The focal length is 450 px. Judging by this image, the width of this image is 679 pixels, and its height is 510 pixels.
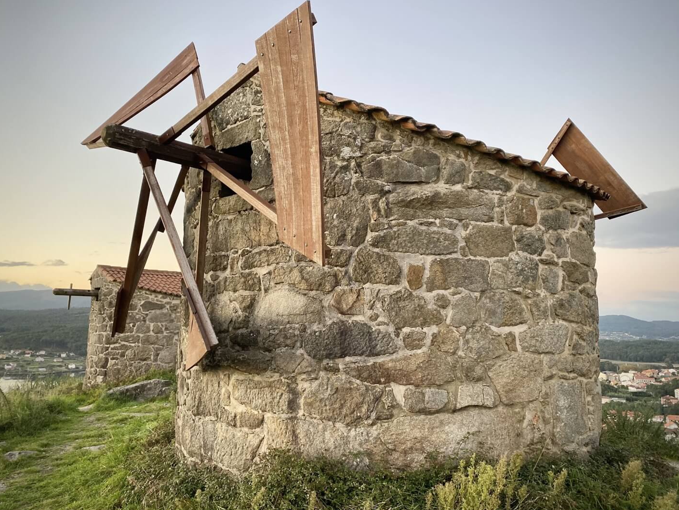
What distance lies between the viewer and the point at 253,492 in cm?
320

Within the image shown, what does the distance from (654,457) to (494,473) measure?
3007mm

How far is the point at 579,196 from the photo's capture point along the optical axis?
4407mm

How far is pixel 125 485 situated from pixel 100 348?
8.21 m

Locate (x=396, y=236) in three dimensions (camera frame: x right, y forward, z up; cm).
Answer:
(45, 362, 15)

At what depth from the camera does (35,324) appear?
22.7 meters

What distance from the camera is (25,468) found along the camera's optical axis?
199 inches

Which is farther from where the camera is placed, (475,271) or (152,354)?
(152,354)

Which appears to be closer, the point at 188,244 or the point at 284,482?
the point at 284,482

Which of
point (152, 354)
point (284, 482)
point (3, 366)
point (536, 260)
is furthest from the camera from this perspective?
point (3, 366)

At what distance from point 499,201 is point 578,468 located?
2.30 metres

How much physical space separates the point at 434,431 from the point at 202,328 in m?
1.92

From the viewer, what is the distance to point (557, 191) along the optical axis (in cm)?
424

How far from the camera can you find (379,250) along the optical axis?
3.59 m

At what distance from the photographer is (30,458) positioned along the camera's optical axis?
5416mm

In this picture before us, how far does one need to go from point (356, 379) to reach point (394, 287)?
0.77m

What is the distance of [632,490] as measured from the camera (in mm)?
3408

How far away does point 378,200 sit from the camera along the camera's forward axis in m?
3.65

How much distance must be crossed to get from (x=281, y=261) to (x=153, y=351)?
8883mm

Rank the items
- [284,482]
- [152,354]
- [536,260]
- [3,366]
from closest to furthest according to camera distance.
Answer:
1. [284,482]
2. [536,260]
3. [152,354]
4. [3,366]

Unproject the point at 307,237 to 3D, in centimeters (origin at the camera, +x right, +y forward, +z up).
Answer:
(-19, 270, 10)

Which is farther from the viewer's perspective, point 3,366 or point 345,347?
point 3,366

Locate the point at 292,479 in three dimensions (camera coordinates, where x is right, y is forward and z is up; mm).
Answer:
(-331, 3221, -1593)
